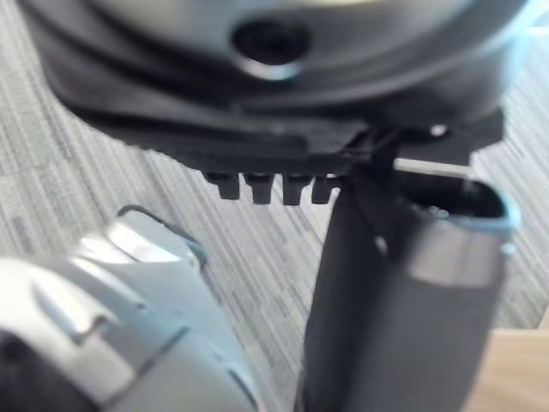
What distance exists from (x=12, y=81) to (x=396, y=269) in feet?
2.691

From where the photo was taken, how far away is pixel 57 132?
1.730 ft

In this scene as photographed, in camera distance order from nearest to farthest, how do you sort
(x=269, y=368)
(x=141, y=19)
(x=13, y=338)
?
1. (x=141, y=19)
2. (x=13, y=338)
3. (x=269, y=368)

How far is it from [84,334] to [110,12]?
111mm

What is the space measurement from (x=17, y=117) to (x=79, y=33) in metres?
0.721

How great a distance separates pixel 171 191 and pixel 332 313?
0.596m

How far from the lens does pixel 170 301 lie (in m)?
0.160

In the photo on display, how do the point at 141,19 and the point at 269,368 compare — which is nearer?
the point at 141,19

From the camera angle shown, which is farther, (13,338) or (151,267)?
(151,267)

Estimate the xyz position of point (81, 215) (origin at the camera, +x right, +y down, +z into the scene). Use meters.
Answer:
(-0.401, -0.013, 0.506)

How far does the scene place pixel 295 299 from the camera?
629mm

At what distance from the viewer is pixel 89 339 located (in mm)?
99

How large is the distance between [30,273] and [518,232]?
1486mm

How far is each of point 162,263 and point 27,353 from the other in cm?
11.8

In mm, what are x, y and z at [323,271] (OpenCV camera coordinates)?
(10, 14, 70)

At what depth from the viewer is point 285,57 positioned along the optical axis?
0.042 metres

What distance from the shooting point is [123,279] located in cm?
14.2

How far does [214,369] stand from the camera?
0.480 ft

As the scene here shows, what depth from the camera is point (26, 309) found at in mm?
95

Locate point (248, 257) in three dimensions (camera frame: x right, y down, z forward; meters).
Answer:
(-0.089, 0.084, 0.613)

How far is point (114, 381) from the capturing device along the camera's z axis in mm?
92

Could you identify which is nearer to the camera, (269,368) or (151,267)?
(151,267)

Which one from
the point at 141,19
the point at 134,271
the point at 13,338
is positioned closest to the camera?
the point at 141,19
